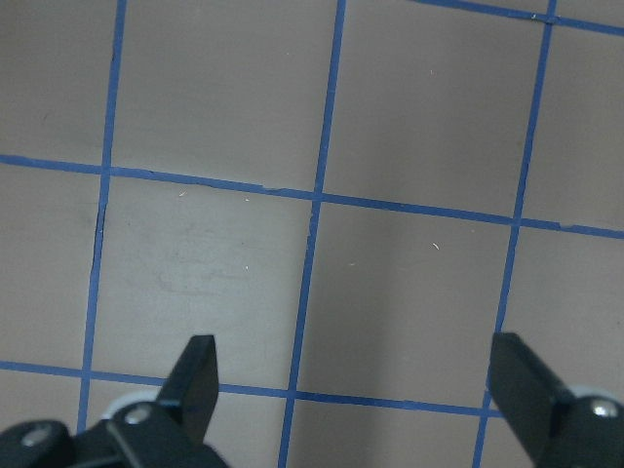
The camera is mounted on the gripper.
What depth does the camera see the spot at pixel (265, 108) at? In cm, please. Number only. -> 52.4
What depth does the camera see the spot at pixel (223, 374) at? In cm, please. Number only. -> 53.1
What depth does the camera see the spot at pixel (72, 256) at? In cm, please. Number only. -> 51.6
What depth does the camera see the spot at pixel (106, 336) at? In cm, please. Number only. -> 52.1
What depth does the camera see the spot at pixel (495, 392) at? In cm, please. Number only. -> 13.6
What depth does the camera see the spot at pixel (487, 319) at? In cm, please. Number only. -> 54.7
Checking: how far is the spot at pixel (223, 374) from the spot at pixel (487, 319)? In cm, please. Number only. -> 32.2
